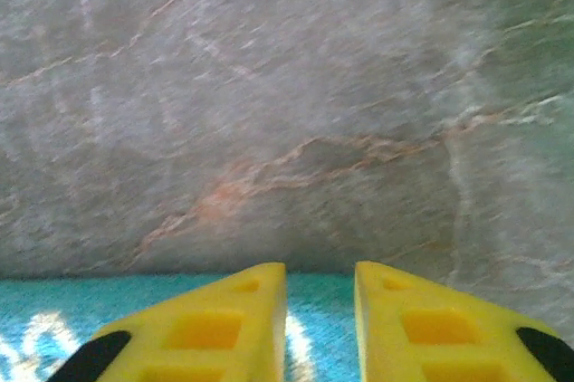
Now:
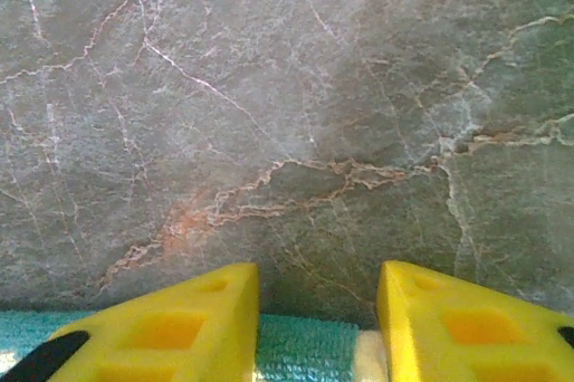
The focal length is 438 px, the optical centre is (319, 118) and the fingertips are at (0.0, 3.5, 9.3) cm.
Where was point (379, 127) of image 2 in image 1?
[394, 109]
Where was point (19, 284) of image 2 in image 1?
[53, 255]
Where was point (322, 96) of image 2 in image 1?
[347, 83]
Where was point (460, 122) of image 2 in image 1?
[461, 104]
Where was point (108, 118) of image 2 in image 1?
[151, 102]
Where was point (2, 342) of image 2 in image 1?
[44, 304]
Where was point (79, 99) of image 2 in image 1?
[124, 84]
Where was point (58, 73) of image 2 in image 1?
[104, 60]
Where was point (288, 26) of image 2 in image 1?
[319, 23]
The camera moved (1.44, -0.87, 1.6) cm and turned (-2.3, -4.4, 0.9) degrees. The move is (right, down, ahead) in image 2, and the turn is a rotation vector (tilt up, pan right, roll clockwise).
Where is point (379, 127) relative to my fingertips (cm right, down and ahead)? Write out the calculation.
Same point in image 1: (394, 109)
Lens distortion: small
Without the rotation = (394, 109) rotated by (2.3, 4.4, -0.9) degrees = (429, 90)
Disparity in x = 429 - 379 = 50 px
Pixels from centre = 429 - 319 = 110 px
Depth = (focal length · move right - pixels from centre · move ahead) / disparity = (438 · 1.44 - 110 · 1.6) / 50 = (630.72 - 176) / 50 = 454.72 / 50 = 9.1 cm
Right of the camera = (x - centre x) · depth / focal length = (379 - 319) · 9.1 / 438 = 1.2 cm
Down from the camera = (y - centre y) · depth / focal length = (127 - 118) · 9.1 / 438 = 0.2 cm
Offset = (right, down, depth) - fingertips = (1.2, 0.2, 9.1) - (0.0, 3.5, 9.3) = (1.2, -3.3, -0.2) cm
Would closing now pinch that exact spot? no
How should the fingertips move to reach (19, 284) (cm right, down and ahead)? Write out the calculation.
Same point in image 1: (53, 255)
Lens distortion: small
Without the rotation = (53, 255) rotated by (2.3, 4.4, -0.9) degrees = (102, 234)
Disparity in x = 102 - 19 = 83 px
Pixels from centre = 102 - 319 = -217 px
Depth = (focal length · move right - pixels from centre · move ahead) / disparity = (438 · 1.44 - (-217) · 1.6) / 83 = (630.72 - (-347.2)) / 83 = 977.92 / 83 = 11.8 cm
Right of the camera = (x - centre x) · depth / focal length = (19 - 319) · 11.8 / 438 = -8.1 cm
Down from the camera = (y - centre y) · depth / focal length = (284 - 118) · 11.8 / 438 = 4.5 cm
Offset = (right, down, depth) - fingertips = (-8.1, 4.5, 11.8) - (0.0, 3.5, 9.3) = (-8.1, 1.0, 2.5) cm
Would closing now pinch that exact spot? no
